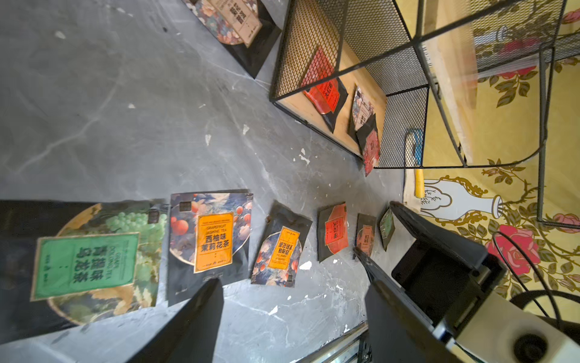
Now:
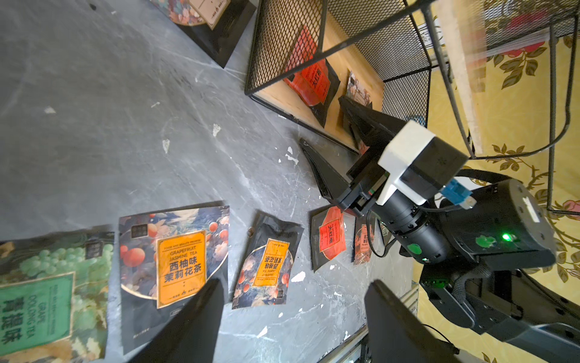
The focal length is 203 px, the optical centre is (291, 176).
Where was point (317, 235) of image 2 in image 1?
[323, 229]
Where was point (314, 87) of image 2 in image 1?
[326, 98]
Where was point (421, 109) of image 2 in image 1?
[420, 122]
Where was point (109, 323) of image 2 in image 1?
[159, 279]
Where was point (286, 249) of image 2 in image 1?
[296, 238]
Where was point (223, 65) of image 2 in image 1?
[254, 77]
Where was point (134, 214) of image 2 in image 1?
[182, 193]
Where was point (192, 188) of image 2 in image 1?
[225, 176]
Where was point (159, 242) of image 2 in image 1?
[199, 217]
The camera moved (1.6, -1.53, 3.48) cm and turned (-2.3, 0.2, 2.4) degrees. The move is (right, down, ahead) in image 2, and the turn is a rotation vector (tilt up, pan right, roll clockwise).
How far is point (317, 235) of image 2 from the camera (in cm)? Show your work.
In image 1: (323, 229)
Lens distortion: small
Without the rotation = (323, 229) rotated by (2.3, -0.2, -2.4) degrees = (324, 219)
Parallax in y = 219 - 235 = -16 px
Pixels from centre = 219 - 176 = 43 px
Depth = (focal length * move down - pixels from centre * move ahead) / parallax = (203 * (-1.53) - 43 * 3.48) / (-16) = (-310.59 - 149.64) / (-16) = -460.23 / (-16) = 28.8 cm
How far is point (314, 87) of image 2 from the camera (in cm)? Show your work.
In image 1: (326, 98)
Lens distortion: small, but non-square pixels can throw off triangulation
Estimated depth: about 24.7 cm
